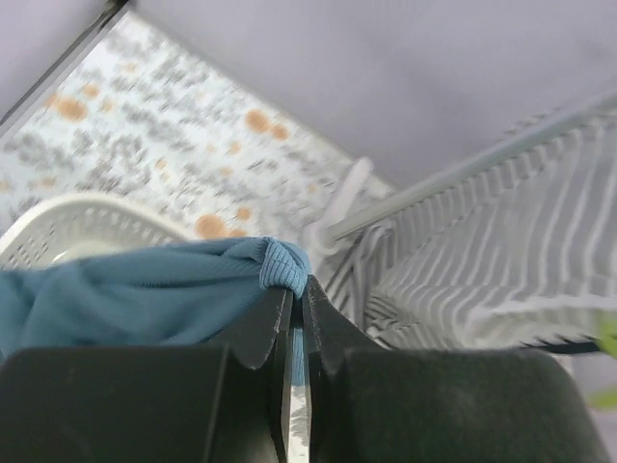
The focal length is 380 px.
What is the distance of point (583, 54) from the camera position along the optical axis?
18.01 inches

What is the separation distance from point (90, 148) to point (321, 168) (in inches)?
13.56

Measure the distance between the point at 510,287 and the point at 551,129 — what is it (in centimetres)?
13.2

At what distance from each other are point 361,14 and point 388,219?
0.29 meters

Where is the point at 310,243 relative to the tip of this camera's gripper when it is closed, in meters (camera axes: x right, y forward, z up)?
(0.016, 0.406, 0.005)

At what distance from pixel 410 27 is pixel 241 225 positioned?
1.121ft

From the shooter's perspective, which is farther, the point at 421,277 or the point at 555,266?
the point at 421,277

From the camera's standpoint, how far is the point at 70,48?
49.9 centimetres

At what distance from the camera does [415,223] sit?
1.720 ft

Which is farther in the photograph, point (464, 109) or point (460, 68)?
point (464, 109)

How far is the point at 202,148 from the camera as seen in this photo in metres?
0.54

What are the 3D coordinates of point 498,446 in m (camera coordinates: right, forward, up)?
(0.015, 0.029, -0.016)

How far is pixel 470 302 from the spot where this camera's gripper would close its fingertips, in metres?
0.25

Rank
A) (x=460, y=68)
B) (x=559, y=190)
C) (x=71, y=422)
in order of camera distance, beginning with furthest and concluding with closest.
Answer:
(x=460, y=68), (x=559, y=190), (x=71, y=422)

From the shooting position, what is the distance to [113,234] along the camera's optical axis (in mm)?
418

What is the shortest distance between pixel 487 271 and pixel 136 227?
35.8cm

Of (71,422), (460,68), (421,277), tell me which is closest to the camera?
(71,422)

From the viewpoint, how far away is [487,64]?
0.49 meters

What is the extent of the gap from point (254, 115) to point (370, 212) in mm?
261

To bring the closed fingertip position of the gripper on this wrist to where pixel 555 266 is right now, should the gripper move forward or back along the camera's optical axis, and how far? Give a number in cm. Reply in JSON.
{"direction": "forward", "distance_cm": 14.2}

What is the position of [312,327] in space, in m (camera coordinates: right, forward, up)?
(0.003, 0.086, -0.021)

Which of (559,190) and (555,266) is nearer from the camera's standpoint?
(555,266)

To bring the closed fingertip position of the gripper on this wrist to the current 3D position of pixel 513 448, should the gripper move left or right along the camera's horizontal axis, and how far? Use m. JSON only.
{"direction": "right", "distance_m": 0.018}

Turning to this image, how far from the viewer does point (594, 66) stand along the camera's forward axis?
18.34 inches

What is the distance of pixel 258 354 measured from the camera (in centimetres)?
7.2

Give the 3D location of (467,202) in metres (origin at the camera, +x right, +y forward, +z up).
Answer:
(0.187, 0.423, 0.037)

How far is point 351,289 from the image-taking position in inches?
22.78
